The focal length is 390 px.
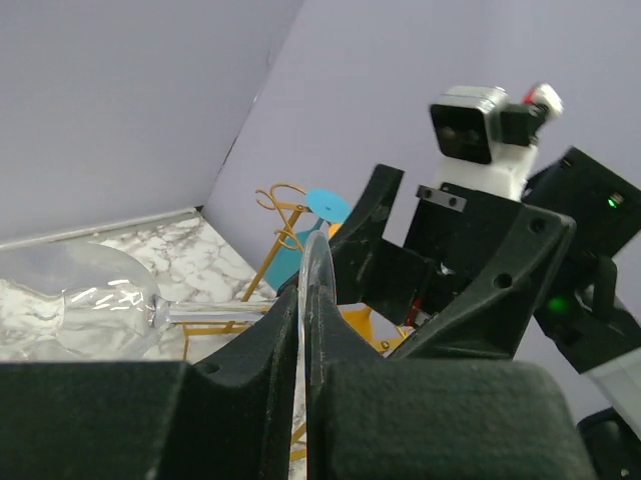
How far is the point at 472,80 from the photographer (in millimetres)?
669

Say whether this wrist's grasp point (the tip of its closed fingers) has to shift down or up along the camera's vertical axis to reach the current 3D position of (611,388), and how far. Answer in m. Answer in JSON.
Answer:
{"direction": "down", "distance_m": 0.100}

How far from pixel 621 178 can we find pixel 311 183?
67.0 cm

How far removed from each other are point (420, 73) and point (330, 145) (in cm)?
22.5

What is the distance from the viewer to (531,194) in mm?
271

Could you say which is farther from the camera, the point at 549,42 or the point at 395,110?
the point at 395,110

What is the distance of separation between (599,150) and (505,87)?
0.18 m

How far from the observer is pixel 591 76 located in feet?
1.94

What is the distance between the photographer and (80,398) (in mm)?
32

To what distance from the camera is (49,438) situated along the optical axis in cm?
3.0

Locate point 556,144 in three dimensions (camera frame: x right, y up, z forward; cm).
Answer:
(37.7, 16.4, 63.2)

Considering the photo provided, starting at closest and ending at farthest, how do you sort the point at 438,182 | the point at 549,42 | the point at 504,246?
the point at 504,246 < the point at 438,182 < the point at 549,42

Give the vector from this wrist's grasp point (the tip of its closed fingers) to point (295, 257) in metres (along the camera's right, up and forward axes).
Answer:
(-0.036, 0.000, 0.452)

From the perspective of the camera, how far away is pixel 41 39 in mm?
479

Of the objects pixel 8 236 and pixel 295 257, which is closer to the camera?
pixel 295 257

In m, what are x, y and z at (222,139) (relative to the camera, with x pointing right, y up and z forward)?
(-0.233, 0.244, 0.902)

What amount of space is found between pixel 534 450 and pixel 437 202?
0.786 feet

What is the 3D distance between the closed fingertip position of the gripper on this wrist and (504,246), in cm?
11.0

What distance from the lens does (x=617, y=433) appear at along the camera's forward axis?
413 mm

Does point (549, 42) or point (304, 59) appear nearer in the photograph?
point (549, 42)

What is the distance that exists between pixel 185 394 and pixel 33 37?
615 millimetres

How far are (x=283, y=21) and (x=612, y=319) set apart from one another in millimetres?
760

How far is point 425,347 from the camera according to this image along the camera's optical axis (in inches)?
7.02

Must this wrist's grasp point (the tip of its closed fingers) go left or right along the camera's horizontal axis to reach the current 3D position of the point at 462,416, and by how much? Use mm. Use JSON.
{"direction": "right", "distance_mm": 18}

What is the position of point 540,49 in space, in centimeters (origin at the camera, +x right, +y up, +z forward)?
(34.2, 31.0, 61.5)

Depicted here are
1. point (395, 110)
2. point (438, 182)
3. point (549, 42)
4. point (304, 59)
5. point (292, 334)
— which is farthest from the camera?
point (304, 59)

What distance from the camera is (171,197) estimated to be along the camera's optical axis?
91.2cm
